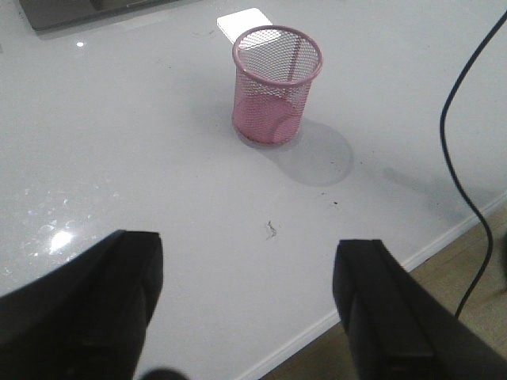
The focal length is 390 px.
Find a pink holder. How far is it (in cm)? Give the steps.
Position in the image: (277, 58)
Edge pixels: (276, 144), (278, 26)
Size in the image = √((278 − 276)² + (144 − 26)²) = 118 px
Actual size ≈ 12.4 cm
Distance = focal length × actual size / size in the image = 390 × 12.4 / 118 = 41.0 cm
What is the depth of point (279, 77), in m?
0.446
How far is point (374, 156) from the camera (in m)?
0.446
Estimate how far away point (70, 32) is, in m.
0.521
